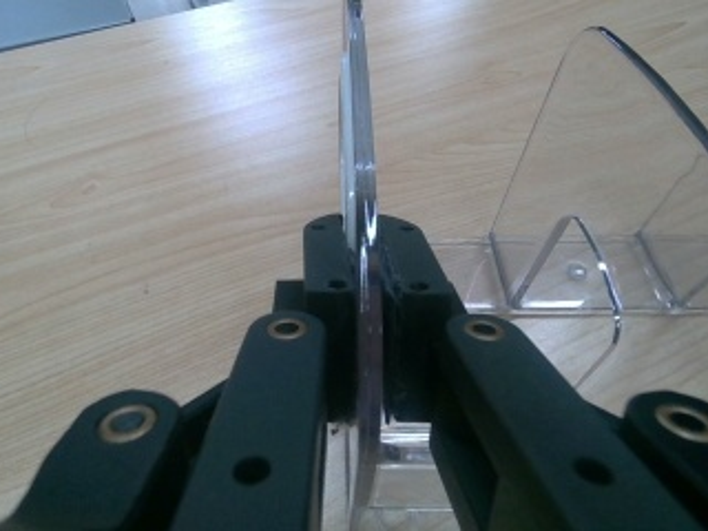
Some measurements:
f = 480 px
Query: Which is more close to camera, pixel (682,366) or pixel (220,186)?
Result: pixel (682,366)
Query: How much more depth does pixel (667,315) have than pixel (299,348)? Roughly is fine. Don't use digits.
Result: sixteen centimetres
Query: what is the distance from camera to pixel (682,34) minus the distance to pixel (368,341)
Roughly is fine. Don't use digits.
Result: thirty-two centimetres
